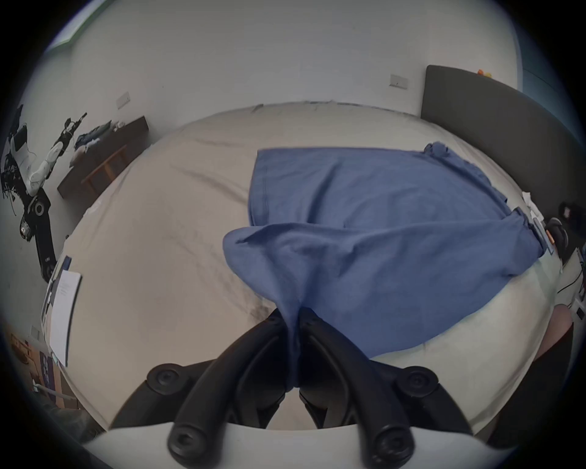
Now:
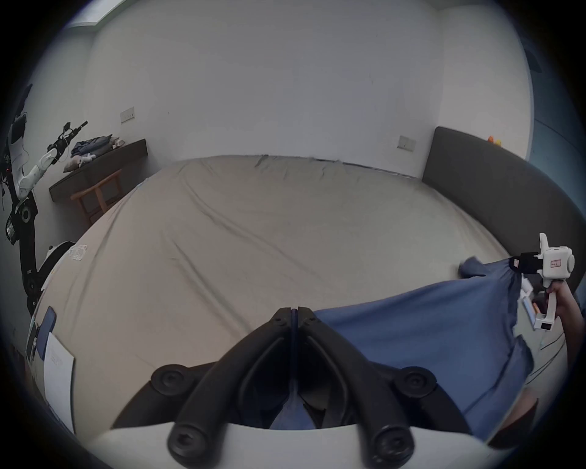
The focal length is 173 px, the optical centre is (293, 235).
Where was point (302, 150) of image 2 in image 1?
[295, 95]
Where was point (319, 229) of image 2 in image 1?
[307, 135]
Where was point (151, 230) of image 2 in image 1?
[160, 165]
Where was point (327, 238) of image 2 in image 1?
[314, 138]
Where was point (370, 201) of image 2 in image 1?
[359, 121]
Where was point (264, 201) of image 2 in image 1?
[259, 128]
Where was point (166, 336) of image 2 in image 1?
[167, 213]
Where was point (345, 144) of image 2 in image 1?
[336, 86]
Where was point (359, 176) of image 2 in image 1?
[351, 109]
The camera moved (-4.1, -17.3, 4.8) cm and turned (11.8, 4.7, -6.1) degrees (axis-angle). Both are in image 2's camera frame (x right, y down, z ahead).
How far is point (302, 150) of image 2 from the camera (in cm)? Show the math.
Same point in image 1: (295, 95)
Lens distortion: too large to triangulate
Depth by eye ≈ 107.8 cm
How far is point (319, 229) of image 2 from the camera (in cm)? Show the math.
Same point in image 1: (307, 135)
Lens distortion: too large to triangulate
Depth by eye ≈ 45.3 cm
